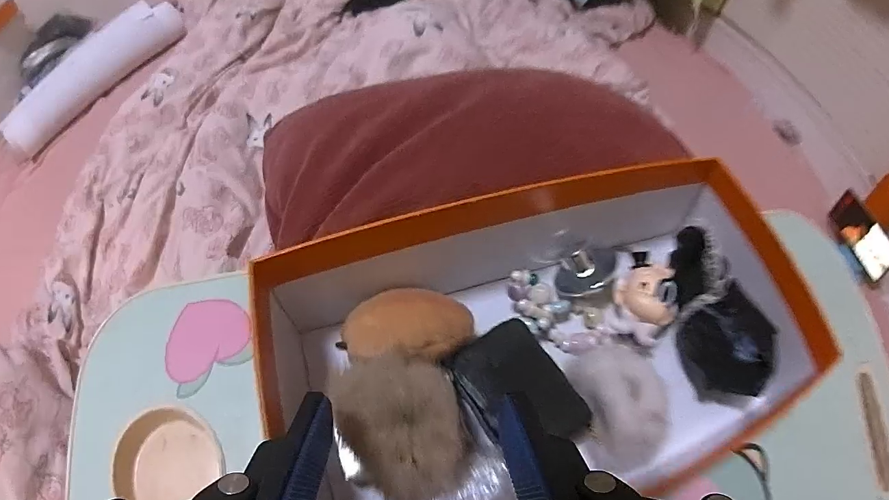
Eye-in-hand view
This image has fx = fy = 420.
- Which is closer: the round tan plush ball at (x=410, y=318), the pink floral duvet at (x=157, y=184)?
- The round tan plush ball is closer to the camera.
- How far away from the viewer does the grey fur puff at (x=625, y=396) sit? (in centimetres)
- That's 15.3 centimetres.
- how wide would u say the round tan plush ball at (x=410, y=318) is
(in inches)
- It's about 1.1 inches across.
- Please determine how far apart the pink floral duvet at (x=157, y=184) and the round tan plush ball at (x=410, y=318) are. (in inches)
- About 18.8 inches.
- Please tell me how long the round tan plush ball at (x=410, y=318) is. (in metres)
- around 0.053 metres
